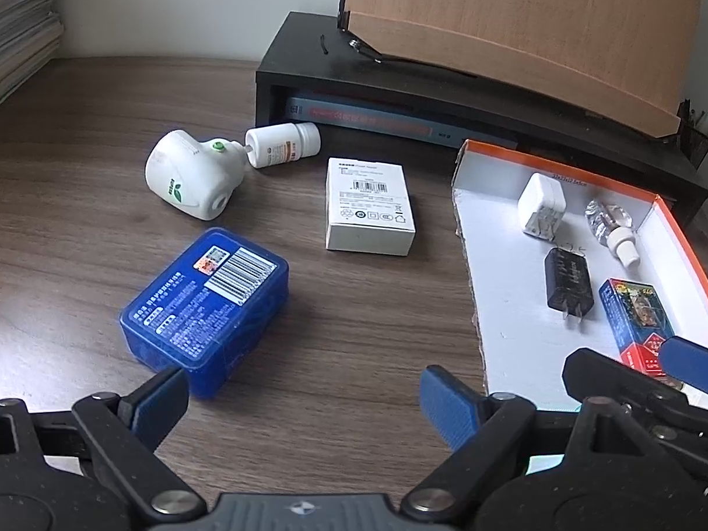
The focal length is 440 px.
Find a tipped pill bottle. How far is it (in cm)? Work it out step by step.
Location: (283, 144)
Endpoints: (279, 124), (287, 163)
Apparent size = sqrt((287 - 279)^2 + (163 - 124)^2) = 40 px
Physical size ≈ 3.3 cm
Depth = focal length * physical size / apparent size = 440 * 3.3 / 40 = 36.3 cm
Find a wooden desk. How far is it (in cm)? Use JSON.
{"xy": [16, 254], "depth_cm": 27.2}
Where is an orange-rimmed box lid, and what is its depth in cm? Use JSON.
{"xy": [494, 330], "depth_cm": 26.7}
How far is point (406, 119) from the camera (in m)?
0.394
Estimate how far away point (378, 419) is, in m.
0.223
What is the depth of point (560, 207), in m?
0.299
